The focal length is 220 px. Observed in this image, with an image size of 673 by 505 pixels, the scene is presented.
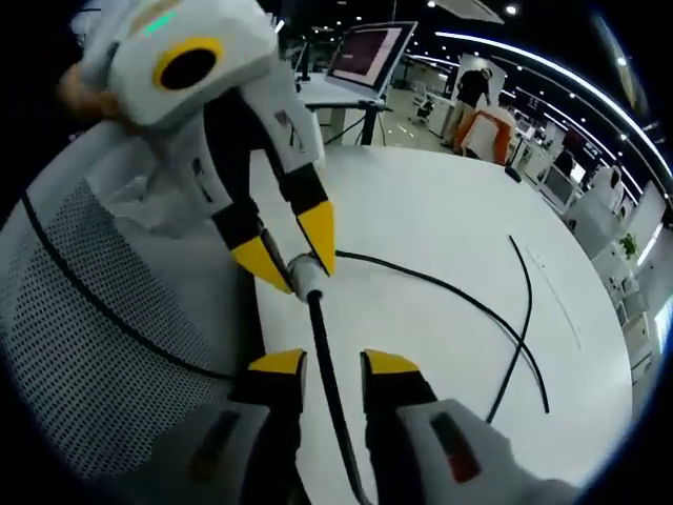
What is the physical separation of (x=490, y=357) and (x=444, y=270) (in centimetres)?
14.8

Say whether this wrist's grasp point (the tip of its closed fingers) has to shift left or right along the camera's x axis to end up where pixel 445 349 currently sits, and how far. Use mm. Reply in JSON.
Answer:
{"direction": "right", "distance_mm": 125}

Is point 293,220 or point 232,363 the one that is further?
point 293,220

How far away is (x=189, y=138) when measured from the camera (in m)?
0.081

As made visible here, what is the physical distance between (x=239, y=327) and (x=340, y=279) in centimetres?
13.5

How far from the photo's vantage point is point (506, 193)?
1.902 feet

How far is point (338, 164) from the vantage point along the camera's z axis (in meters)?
0.475

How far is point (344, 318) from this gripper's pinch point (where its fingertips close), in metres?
0.117

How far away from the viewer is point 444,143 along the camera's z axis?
3229mm

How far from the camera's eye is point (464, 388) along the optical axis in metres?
0.192

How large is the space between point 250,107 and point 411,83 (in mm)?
6294

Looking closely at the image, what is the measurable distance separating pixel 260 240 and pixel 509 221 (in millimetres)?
604

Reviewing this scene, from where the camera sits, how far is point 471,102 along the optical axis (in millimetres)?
2316

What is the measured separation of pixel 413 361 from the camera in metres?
0.215

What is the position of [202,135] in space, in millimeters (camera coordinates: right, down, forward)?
(-66, -59, 83)

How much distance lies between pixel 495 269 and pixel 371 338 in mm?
274

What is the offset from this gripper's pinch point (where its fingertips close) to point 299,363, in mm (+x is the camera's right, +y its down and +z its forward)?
(-21, -12, -34)

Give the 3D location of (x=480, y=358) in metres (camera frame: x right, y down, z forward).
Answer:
(0.183, 0.133, 0.218)

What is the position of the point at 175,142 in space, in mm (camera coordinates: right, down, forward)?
(-81, -56, 79)

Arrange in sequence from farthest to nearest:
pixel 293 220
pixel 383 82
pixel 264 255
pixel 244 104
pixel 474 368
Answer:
pixel 383 82
pixel 293 220
pixel 474 368
pixel 264 255
pixel 244 104

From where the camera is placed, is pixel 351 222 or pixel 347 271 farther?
pixel 351 222

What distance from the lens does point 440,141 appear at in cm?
339.1

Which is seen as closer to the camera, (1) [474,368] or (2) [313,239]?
(2) [313,239]

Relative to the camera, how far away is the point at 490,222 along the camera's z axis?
16.79 inches

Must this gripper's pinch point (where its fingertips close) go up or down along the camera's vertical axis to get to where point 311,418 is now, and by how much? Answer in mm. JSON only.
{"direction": "down", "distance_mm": 92}

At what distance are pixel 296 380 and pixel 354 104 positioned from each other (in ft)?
1.660

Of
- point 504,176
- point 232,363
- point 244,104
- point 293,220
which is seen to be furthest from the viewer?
point 504,176
